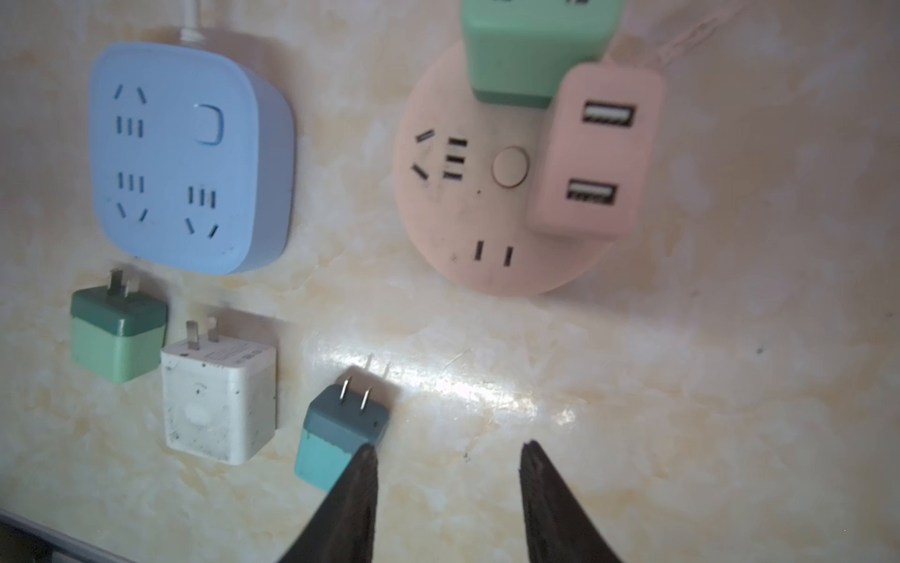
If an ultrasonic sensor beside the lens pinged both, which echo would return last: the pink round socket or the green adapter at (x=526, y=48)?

The pink round socket.

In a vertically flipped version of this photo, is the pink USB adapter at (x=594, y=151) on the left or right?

Right.

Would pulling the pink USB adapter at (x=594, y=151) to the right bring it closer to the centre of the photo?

No.

